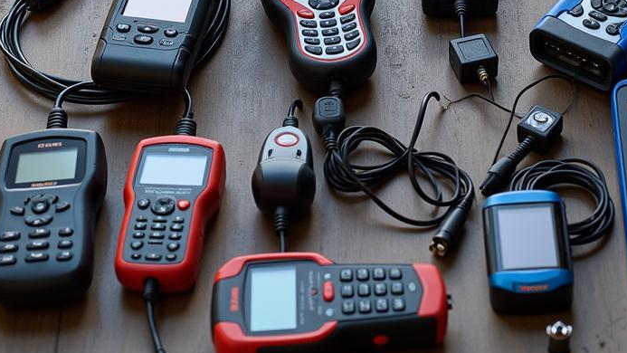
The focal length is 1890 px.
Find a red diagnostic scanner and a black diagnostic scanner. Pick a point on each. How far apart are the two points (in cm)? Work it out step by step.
Red diagnostic scanner: pixel (319, 312), depth ≈ 145.1 cm
Black diagnostic scanner: pixel (44, 216), depth ≈ 151.9 cm
Offset in the image plane ≈ 23.3 cm
Depth offset = 151.9 - 145.1 = 6.8 cm
Total distance = √(offset in the image plane² + depth offset²) = √(23.3² + 6.8²) = 24.3 cm
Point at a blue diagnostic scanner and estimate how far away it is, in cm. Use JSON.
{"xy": [617, 5], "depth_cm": 168.3}
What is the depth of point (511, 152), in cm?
160.4
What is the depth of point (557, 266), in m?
1.478
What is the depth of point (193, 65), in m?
1.671
